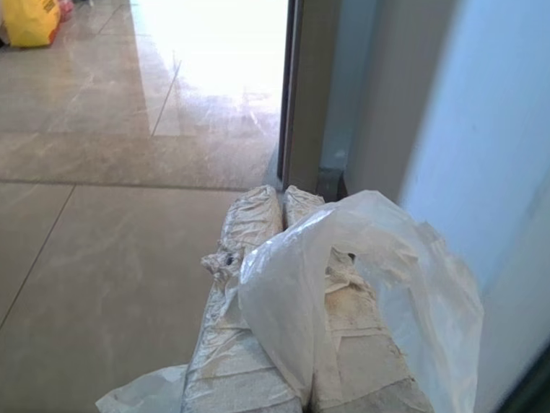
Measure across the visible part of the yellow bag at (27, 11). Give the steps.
True size ≈ 22.8 cm
Opposite edges: (3, 17), (57, 5)
Apparent size = √((57 - 3)² + (17 - 5)²) = 55 px
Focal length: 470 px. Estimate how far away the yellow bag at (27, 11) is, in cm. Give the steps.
Depth = focal length · true size / apparent size = 470 · 22.8 / 55 = 194.8 cm
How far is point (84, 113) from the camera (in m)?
1.518
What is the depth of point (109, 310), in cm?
93.4
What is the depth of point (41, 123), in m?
1.478
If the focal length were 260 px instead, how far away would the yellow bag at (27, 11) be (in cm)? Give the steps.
Depth = focal length · true size / apparent size = 260 · 22.8 / 55 = 107.8 cm
